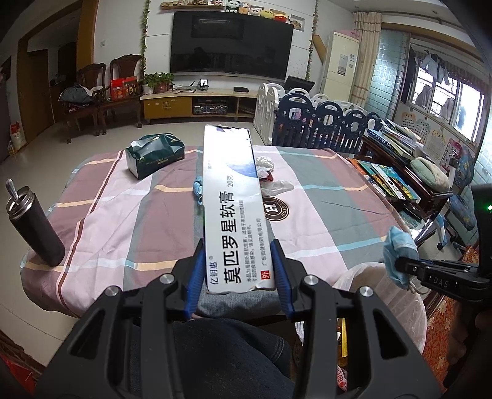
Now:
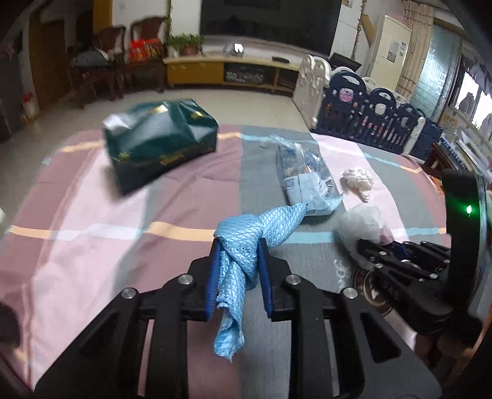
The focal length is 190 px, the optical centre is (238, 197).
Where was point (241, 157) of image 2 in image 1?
[196, 160]
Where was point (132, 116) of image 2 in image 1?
[142, 141]
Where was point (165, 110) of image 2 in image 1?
[158, 138]
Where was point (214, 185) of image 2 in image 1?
[183, 172]
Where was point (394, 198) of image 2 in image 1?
[297, 172]
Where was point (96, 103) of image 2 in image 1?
[81, 137]
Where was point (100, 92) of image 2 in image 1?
[84, 127]
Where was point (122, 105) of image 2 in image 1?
[105, 139]
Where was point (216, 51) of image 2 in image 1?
[185, 86]
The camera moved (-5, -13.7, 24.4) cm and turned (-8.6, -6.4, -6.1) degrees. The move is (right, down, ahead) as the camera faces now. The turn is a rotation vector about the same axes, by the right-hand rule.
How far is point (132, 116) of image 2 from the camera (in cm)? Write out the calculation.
Match in image 1: (142, 141)
Lens distortion: too large to triangulate
Depth ~ 20.6 cm
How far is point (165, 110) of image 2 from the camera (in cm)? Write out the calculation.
Match in image 1: (158, 138)
Lens distortion: too large to triangulate
Depth ~ 22.3 cm
